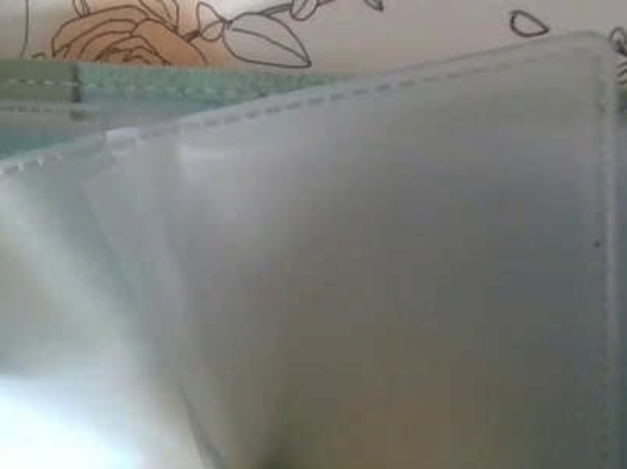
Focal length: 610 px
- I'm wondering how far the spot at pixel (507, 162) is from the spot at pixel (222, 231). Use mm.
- about 37 millimetres
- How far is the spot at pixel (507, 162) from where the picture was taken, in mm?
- about 74 millimetres
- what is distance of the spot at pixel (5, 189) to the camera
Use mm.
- about 85 millimetres
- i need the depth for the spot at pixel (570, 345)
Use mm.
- about 77 millimetres
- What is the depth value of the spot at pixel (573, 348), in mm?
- about 77 millimetres
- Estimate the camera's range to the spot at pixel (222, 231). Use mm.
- about 82 millimetres
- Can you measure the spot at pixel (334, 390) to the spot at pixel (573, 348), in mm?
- about 31 millimetres
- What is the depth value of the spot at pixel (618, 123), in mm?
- about 71 millimetres
